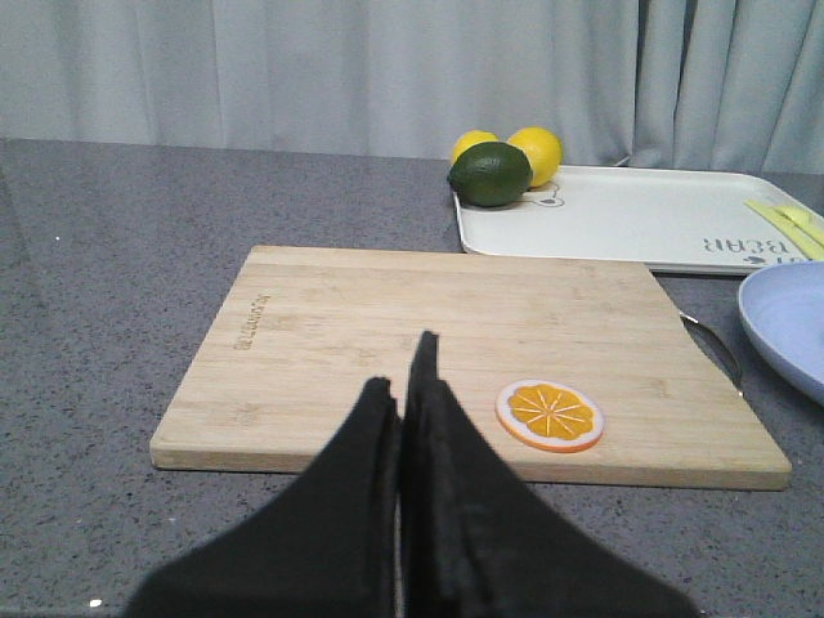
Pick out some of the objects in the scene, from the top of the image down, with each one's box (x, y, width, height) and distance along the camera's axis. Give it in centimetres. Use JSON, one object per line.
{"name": "yellow lemon", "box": [507, 126, 56, 62], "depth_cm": 70.0}
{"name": "yellow lemon", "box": [451, 130, 49, 34], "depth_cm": 71.4}
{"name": "green avocado", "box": [448, 142, 85, 65], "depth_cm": 64.0}
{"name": "white tray", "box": [454, 166, 370, 108], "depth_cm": 66.6}
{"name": "wooden cutting board", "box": [151, 246, 640, 243], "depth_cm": 40.2}
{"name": "light blue bowl", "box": [738, 261, 86, 145], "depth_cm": 49.2}
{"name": "orange slice", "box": [496, 380, 109, 73], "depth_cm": 34.7}

